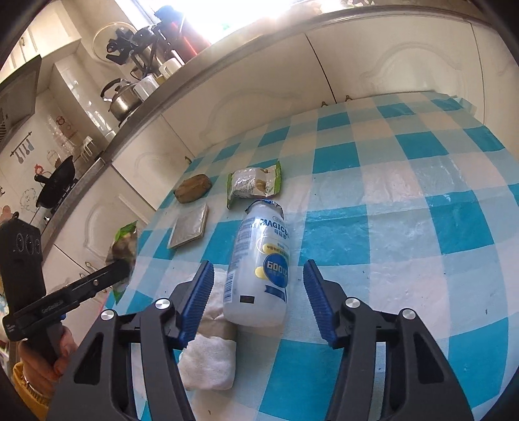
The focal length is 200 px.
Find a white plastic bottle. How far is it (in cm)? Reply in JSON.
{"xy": [255, 293], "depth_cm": 10.8}
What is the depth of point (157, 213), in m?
0.372
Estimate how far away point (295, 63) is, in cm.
29.4
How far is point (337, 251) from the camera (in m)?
0.141
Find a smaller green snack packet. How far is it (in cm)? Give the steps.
Location: (253, 183)
Opposite edges: (227, 191), (280, 175)
Apparent size = √((280 − 227)² + (191 − 175)²) = 55 px
Actual size ≈ 6.8 cm
Distance = focal length × actual size ÷ apparent size = 200 × 6.8 ÷ 55 = 24.7 cm
